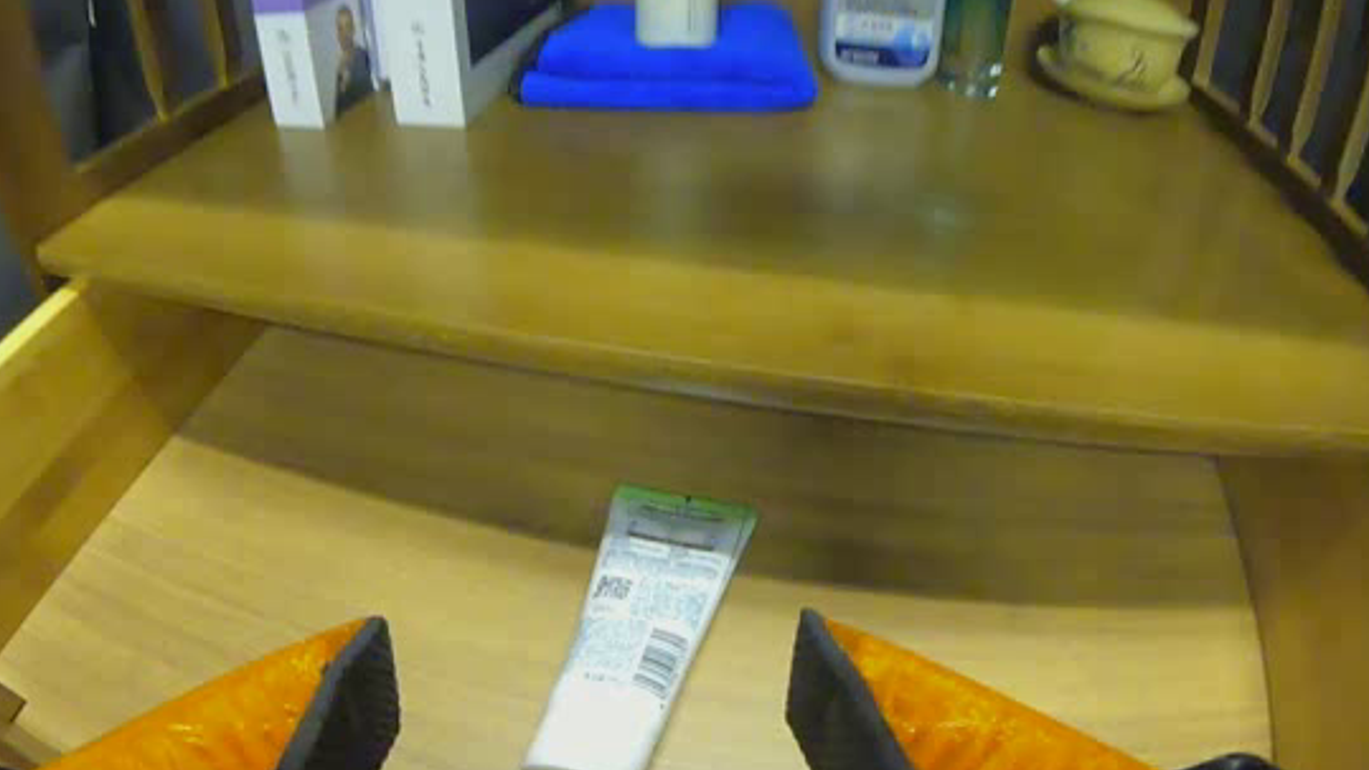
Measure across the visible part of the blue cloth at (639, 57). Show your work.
Real size ~ 12.4 cm
Endpoints: (534, 57), (806, 57)
Size in pixels = 806 - 534 = 272 px
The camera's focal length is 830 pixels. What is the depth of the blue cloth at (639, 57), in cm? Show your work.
Distance = focal length * real size / size in pixels = 830 * 12.4 / 272 = 37.8 cm
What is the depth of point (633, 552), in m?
0.275
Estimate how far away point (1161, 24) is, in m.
0.324
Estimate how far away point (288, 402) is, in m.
0.367
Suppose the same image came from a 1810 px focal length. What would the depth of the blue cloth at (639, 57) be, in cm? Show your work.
Distance = focal length * real size / size in pixels = 1810 * 12.4 / 272 = 82.5 cm
